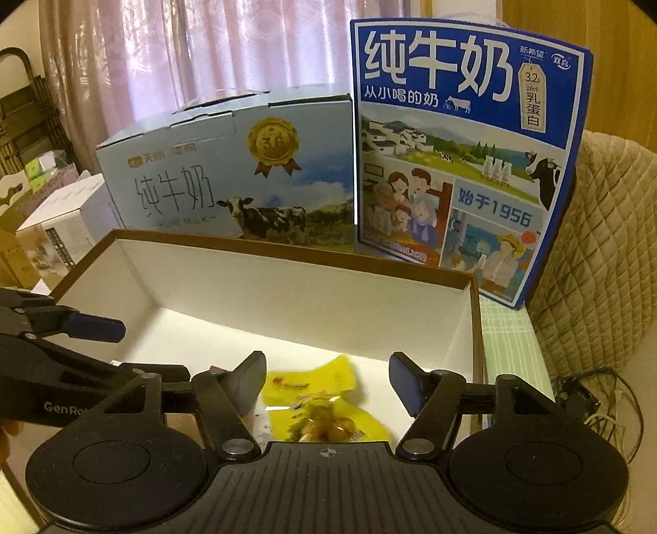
> Which object lies further away from the lens, the spot at (x=585, y=362) or the spot at (x=456, y=346)?
The spot at (x=585, y=362).
> Compute the depth of the spot at (x=500, y=363) in camera coordinates. In metres, please.
Approximately 0.256 m.
> Estimate how far from the lens the spot at (x=362, y=355) is. In metres, please.
Approximately 0.272 m.
> What's the z-distance of the spot at (x=239, y=106) from the camera (metres)?
Approximately 0.237 m.
> Let me check the distance from the spot at (x=362, y=355) to the spot at (x=585, y=362). In metres, please.
Approximately 0.559 m.
> Camera-to-spot at (x=252, y=141) range (metres)?
Approximately 0.250 m.
> Report the depth value at the spot at (x=104, y=206). In metres, please.
Approximately 0.348 m.
> In three-dimensional space, how far apart are the spot at (x=500, y=363) and the spot at (x=239, y=106) (metres)?
Approximately 0.344 m.
